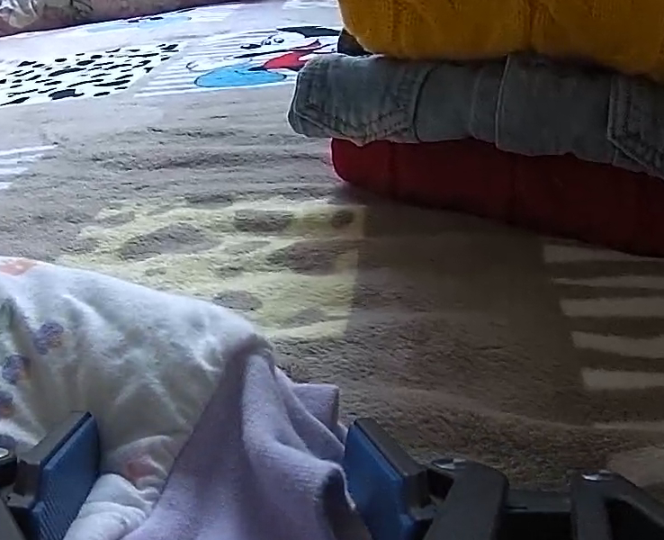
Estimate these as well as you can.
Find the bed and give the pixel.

(x=412, y=313)

